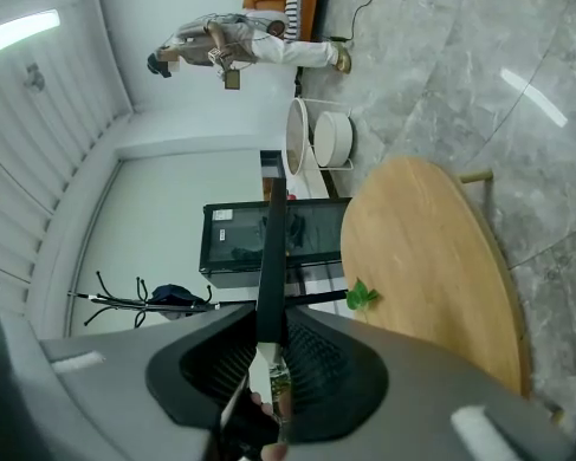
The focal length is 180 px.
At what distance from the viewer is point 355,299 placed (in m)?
0.580

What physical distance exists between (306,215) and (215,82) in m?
2.565

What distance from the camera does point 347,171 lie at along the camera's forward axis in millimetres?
1448

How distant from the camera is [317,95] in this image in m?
1.760

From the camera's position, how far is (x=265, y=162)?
232.0 centimetres

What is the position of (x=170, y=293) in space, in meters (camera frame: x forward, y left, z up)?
(0.744, 0.566, -0.317)

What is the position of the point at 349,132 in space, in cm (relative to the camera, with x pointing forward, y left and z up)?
(120.4, -47.1, 72.4)

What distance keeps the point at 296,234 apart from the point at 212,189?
127.5 cm

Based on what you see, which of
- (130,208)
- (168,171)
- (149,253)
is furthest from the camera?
(168,171)

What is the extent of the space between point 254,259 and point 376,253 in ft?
1.810

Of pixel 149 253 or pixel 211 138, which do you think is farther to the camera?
pixel 211 138

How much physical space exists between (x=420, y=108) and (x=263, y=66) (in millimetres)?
2335

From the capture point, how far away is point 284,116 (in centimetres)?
219.9

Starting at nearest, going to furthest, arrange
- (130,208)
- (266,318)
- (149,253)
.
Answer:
(266,318) < (149,253) < (130,208)

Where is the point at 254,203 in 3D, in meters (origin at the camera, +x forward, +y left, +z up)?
(1.008, 0.191, 0.154)

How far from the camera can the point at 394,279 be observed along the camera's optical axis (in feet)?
1.423

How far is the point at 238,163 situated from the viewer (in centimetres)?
199.2

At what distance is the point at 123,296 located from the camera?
45.35 inches

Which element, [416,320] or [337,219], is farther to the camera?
[337,219]

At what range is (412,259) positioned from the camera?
14.75 inches

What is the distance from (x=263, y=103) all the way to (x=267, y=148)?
0.893 metres

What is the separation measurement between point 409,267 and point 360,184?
3.422 feet

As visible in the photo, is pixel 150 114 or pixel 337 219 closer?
pixel 337 219
